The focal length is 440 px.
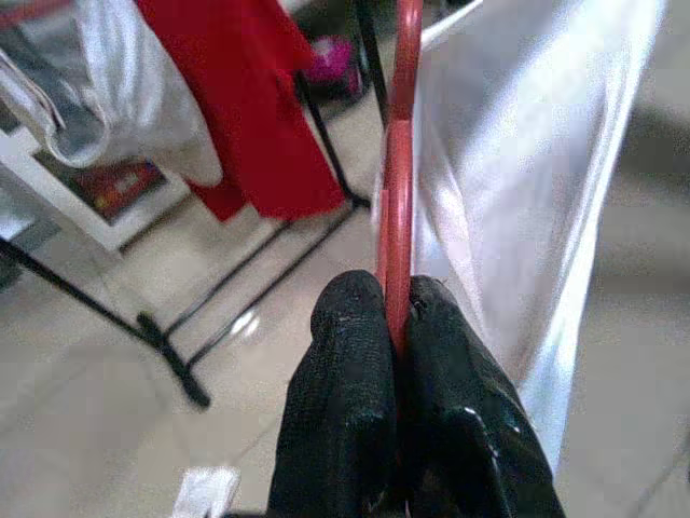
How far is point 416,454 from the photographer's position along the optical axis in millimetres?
65

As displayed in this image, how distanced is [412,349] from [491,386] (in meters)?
0.014

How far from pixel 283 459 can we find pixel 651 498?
0.885 meters

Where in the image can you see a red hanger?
(398, 174)

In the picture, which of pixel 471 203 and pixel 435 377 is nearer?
pixel 435 377

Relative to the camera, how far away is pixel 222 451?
89.7 cm

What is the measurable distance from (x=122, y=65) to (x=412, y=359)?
2.289 ft

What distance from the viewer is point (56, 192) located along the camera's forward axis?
1116 mm

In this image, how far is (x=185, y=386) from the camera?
0.971m

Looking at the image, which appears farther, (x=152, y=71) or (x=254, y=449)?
(x=254, y=449)

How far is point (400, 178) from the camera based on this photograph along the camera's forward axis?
87 mm

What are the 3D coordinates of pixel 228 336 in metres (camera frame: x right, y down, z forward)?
(-0.286, 0.179, 1.052)

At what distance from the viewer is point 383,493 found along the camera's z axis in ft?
0.201

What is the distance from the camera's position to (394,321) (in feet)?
0.253

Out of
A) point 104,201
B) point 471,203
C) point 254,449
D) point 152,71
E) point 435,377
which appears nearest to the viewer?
point 435,377

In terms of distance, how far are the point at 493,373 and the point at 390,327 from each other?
0.019 m

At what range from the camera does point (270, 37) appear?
72.8 cm

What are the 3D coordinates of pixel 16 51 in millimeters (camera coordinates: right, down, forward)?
(-487, -310, 646)
